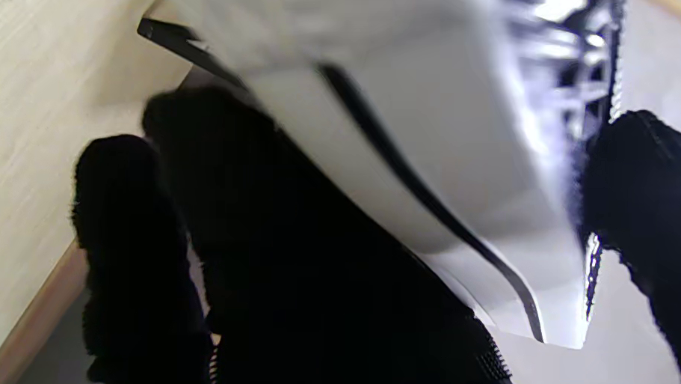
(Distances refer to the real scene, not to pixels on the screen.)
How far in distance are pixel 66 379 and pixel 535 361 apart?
1.781 feet

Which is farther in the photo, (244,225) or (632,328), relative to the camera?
(632,328)

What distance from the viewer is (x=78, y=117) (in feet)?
1.147

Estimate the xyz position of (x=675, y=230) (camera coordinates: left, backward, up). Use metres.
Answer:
(-0.061, -0.072, -0.007)

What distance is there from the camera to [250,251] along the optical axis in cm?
8.5

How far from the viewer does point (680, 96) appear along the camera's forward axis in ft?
2.311

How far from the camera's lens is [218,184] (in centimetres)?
8.5

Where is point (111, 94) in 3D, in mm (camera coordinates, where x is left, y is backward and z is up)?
(212, -385, 90)

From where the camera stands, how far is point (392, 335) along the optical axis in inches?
3.33

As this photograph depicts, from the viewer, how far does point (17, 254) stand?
0.367m

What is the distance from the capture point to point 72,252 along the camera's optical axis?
1.536 ft

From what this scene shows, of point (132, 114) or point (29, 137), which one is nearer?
point (29, 137)

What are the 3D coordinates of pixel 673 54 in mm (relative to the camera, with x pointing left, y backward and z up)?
(-614, -726, 255)

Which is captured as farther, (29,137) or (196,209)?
(29,137)

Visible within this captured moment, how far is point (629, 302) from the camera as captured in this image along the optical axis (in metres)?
0.559

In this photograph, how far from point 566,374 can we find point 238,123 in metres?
0.583

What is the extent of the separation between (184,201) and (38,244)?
0.400 metres

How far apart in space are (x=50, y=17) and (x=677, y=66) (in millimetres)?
934

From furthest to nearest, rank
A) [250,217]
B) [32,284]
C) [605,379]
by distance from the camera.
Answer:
[605,379]
[32,284]
[250,217]

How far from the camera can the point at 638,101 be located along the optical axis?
0.668 m

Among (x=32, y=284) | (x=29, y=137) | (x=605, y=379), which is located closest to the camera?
(x=29, y=137)

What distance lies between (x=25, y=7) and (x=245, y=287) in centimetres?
25.8

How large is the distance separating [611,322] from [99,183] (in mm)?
647
